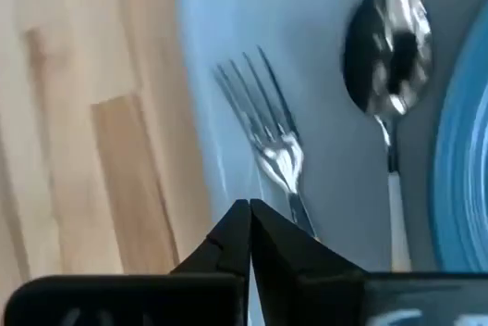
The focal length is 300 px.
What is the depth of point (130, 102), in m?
0.182
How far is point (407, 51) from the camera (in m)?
0.120
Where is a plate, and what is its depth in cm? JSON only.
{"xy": [472, 171], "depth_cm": 11.1}
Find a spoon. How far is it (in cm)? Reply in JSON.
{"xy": [386, 58], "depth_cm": 12.1}
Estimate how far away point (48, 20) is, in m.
0.200
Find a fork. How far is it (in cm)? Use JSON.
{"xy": [257, 103], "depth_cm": 15.2}
